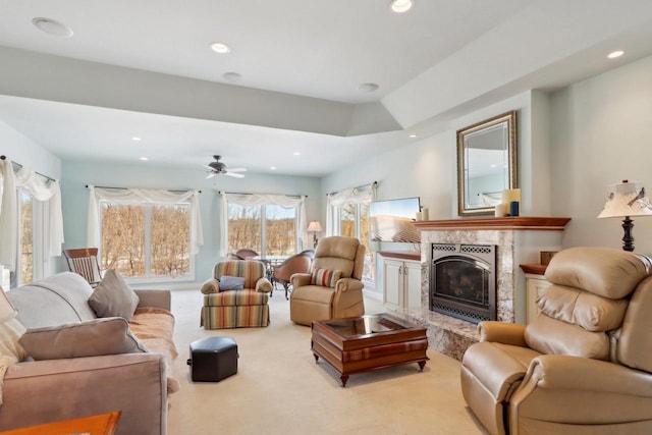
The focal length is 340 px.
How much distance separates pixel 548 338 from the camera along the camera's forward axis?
2.14m

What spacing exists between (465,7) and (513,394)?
103 inches

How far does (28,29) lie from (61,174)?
179 inches

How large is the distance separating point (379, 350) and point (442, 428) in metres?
0.75

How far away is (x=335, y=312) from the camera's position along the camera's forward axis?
4148 millimetres

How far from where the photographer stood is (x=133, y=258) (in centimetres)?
702

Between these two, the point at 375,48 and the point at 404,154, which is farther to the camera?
the point at 404,154

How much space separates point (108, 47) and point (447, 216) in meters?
4.25

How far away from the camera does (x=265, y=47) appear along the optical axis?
3.07 m

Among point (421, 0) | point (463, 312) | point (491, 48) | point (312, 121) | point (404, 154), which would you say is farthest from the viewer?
point (404, 154)

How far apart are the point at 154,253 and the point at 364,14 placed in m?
6.48

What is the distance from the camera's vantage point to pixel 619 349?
1802 mm

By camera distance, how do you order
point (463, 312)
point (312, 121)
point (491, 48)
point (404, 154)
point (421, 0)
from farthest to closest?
point (404, 154)
point (312, 121)
point (463, 312)
point (491, 48)
point (421, 0)

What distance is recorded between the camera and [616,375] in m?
1.74

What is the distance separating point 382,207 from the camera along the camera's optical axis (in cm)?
572

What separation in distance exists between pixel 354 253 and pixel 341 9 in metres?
2.92

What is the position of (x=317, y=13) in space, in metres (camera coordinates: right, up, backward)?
(-0.07, 1.58, -2.61)

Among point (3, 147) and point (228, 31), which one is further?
point (3, 147)

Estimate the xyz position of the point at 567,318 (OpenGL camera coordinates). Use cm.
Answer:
(150, -63, -209)

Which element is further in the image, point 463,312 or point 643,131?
point 463,312

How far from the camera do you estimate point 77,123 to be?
13.7 feet

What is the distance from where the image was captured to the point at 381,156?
605cm

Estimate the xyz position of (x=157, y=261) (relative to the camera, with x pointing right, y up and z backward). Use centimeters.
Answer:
(-361, -94, -720)
